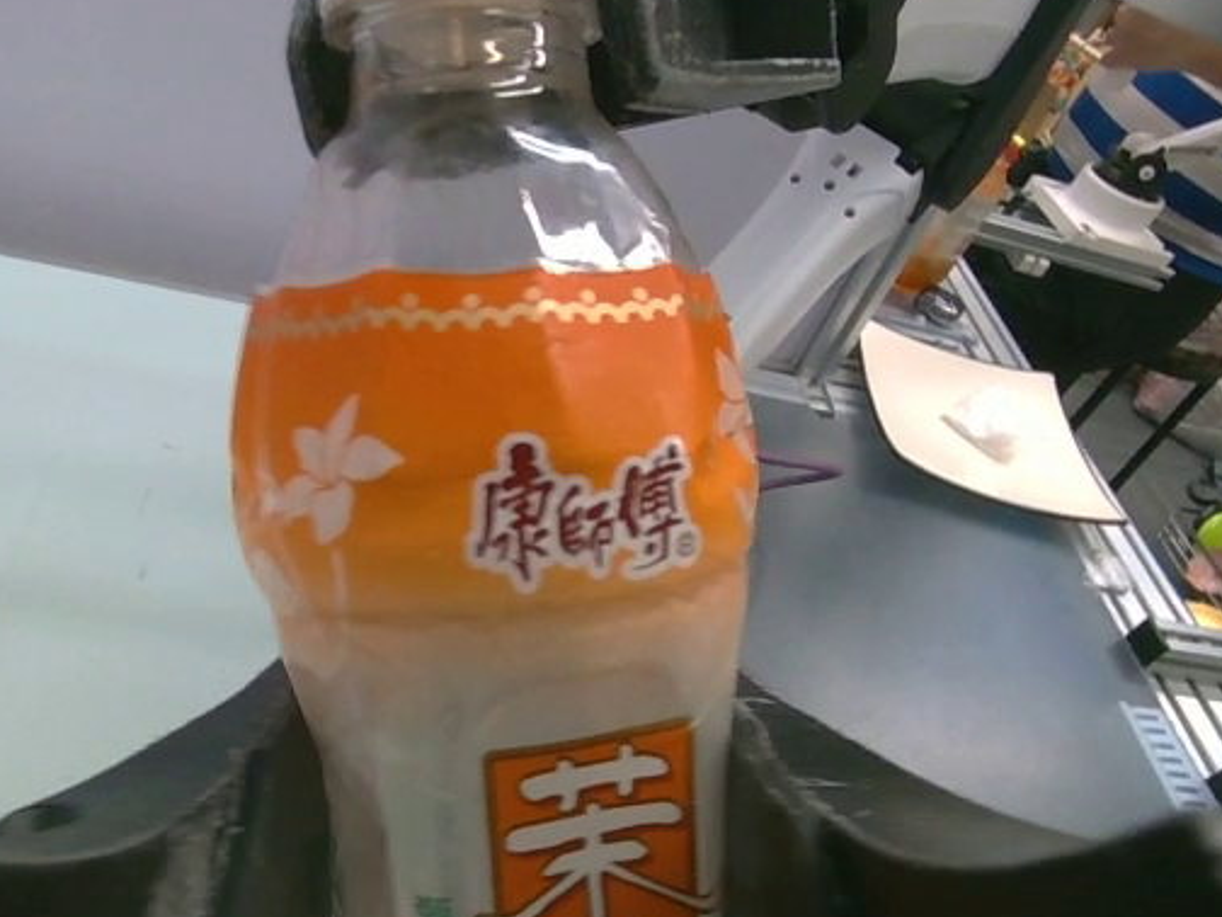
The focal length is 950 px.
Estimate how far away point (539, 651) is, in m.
0.091
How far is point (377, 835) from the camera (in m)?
0.099
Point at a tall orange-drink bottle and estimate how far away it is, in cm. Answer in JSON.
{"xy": [493, 435], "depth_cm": 8.7}
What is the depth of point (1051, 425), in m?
0.876
